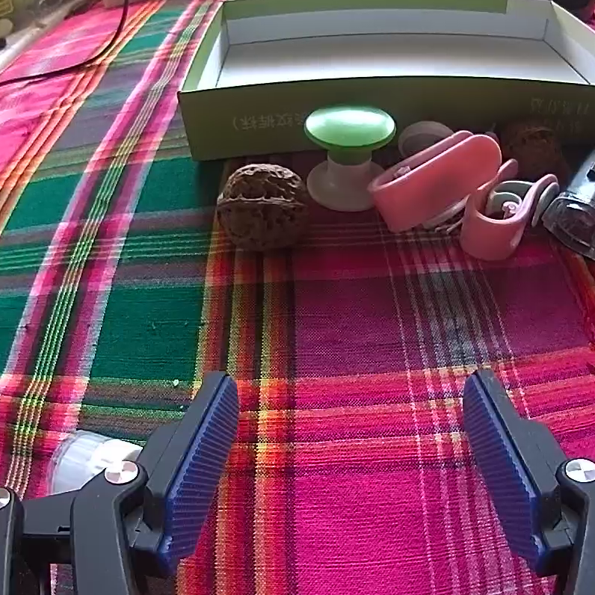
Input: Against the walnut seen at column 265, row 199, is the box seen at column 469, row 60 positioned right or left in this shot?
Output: right
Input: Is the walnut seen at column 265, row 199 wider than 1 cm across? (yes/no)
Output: Yes.
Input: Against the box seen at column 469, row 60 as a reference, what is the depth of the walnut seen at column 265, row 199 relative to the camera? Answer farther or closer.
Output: closer
